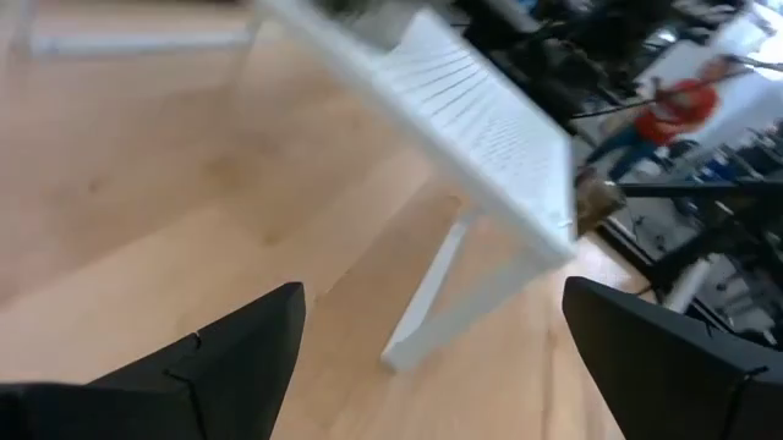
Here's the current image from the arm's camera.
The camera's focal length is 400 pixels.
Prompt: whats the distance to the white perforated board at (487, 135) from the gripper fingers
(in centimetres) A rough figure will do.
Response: 13 centimetres

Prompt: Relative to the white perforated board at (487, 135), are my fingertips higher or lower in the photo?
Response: lower

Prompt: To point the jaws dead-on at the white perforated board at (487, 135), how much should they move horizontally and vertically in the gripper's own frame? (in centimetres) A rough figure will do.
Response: right: 4 centimetres, up: 3 centimetres

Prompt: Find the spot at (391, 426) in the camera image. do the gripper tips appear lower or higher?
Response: higher

